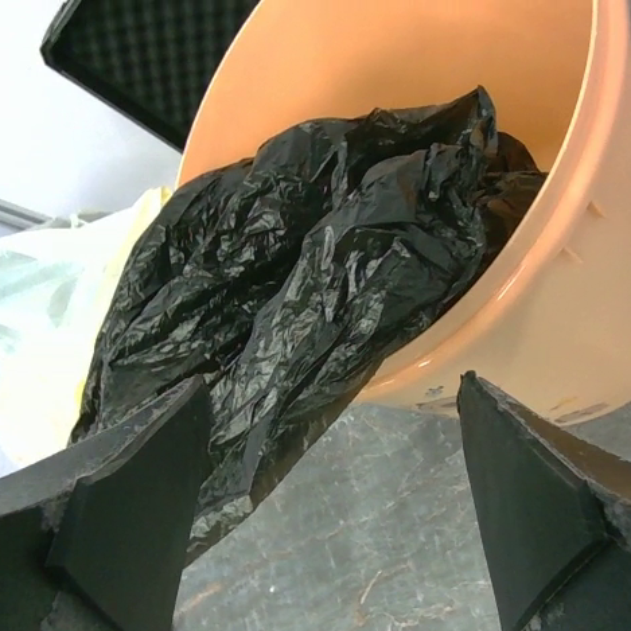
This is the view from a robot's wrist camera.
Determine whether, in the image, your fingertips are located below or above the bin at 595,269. Below.
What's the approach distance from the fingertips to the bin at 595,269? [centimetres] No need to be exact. Approx. 7 centimetres.
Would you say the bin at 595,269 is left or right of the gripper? Right.
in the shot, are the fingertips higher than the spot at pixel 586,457 Yes.
